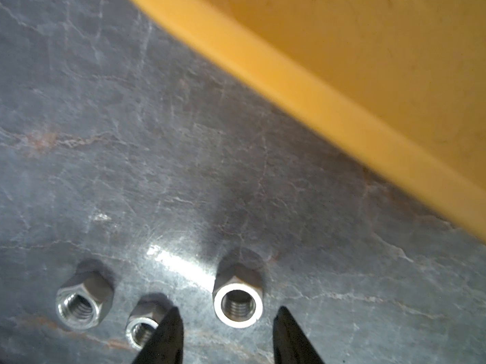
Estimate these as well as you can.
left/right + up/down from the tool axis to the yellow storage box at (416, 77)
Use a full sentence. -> To point right at the yellow storage box at (416, 77), I need to shift 7.2 cm right and 8.6 cm up.
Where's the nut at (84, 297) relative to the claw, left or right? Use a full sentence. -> Measured against the claw, the nut at (84, 297) lies left.
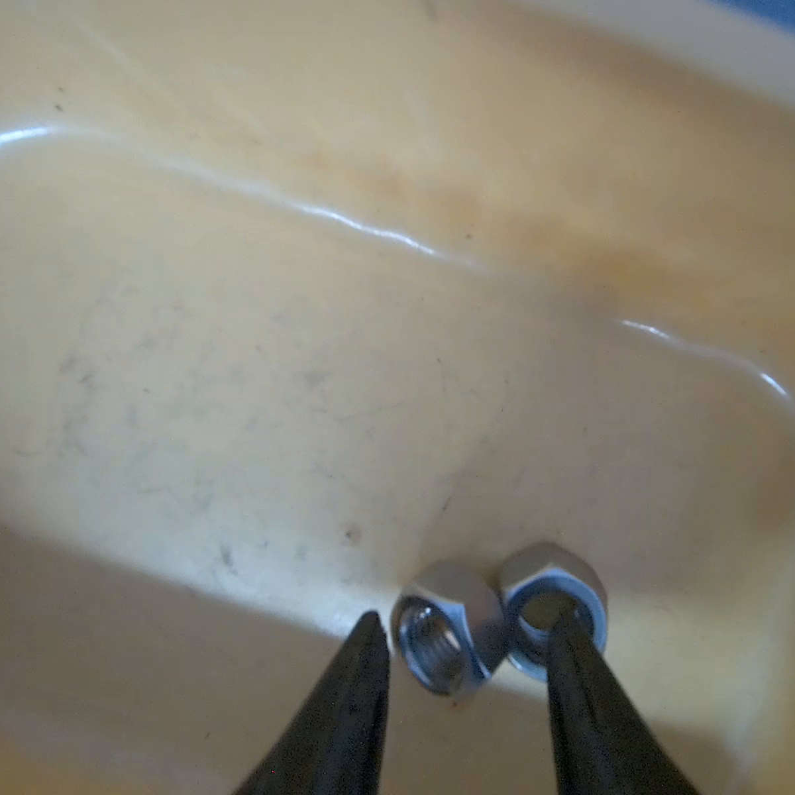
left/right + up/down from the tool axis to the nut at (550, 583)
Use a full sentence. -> To point right at the nut at (550, 583), I need to shift 1.9 cm right and 0.6 cm up.
